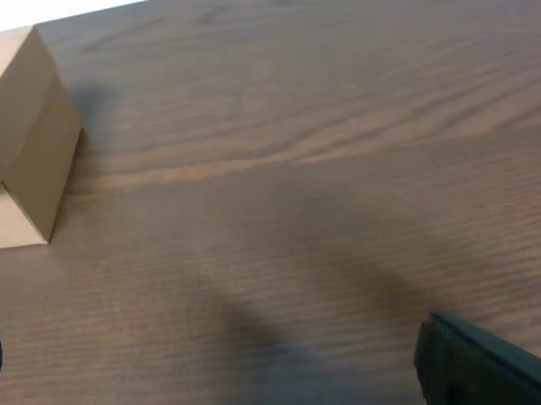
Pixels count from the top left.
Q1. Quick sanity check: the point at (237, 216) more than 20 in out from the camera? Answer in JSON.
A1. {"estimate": false}

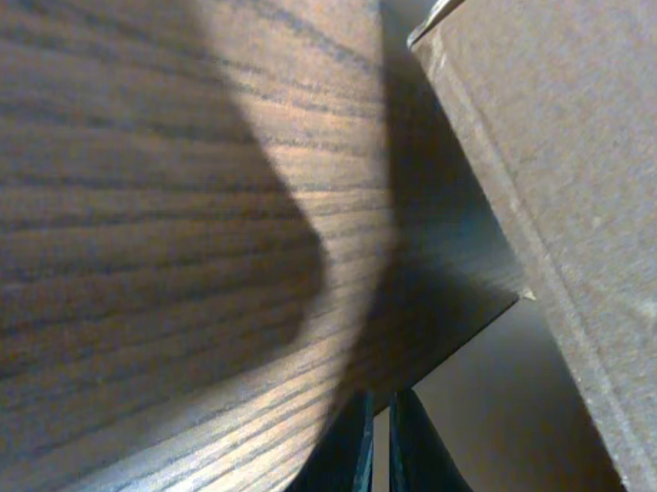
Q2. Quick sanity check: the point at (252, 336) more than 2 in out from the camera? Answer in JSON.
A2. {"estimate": true}

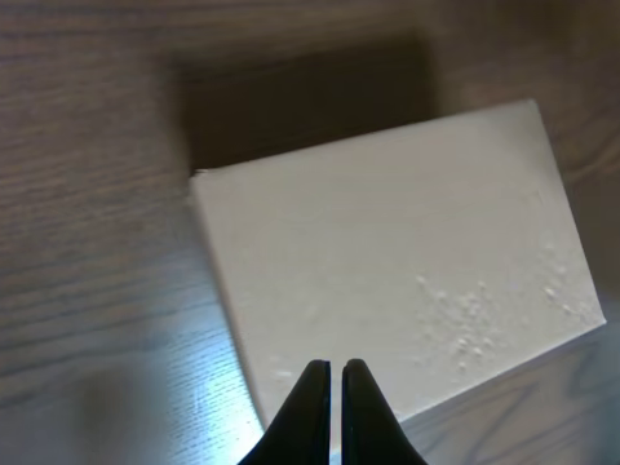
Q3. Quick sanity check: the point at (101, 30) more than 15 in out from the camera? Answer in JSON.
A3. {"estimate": false}

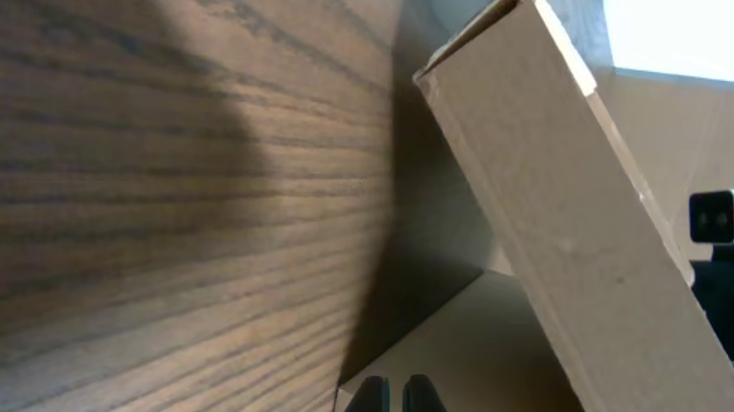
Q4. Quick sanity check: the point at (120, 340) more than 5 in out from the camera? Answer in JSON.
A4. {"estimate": false}

